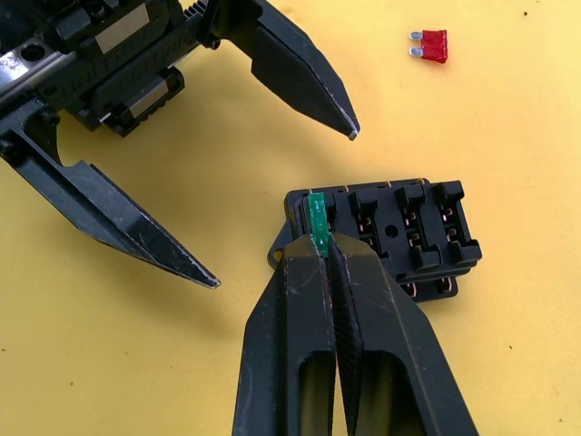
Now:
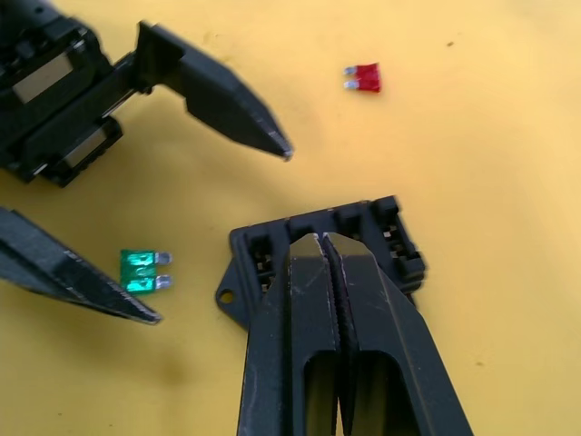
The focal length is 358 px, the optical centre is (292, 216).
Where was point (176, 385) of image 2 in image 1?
[230, 339]
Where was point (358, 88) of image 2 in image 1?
[422, 56]
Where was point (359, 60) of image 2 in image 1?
[427, 24]
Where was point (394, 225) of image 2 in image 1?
[451, 210]
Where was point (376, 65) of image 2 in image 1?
[443, 33]
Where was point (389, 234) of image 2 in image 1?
[445, 218]
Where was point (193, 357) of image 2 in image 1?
[246, 315]
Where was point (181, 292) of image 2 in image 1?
[236, 252]
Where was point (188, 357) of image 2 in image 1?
[241, 314]
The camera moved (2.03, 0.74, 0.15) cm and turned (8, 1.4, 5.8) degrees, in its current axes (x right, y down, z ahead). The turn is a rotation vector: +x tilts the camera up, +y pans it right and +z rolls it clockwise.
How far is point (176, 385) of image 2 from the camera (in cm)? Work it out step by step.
In image 1: (230, 339)
Lens distortion: small
Corrected for the turn = (230, 339) rotated by (-8, -1.4, -5.8) degrees = (233, 405)
Disparity in x = 233 - 176 = 57 px
Pixels from centre = 233 - 292 = -59 px
Depth = (focal length * move right - pixels from centre * move ahead) / disparity = (358 * 2.03 - (-59) * 0.15) / 57 = (726.74 - (-8.85)) / 57 = 735.59 / 57 = 12.9 cm
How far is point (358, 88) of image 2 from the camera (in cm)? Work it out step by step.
In image 1: (422, 56)
Lens distortion: small
Corrected for the turn = (422, 56) rotated by (-8, -1.4, -5.8) degrees = (392, 103)
Disparity in x = 392 - 358 = 34 px
Pixels from centre = 392 - 292 = 100 px
Depth = (focal length * move right - pixels from centre * move ahead) / disparity = (358 * 2.03 - 100 * 0.15) / 34 = (726.74 - 15) / 34 = 711.74 / 34 = 20.9 cm
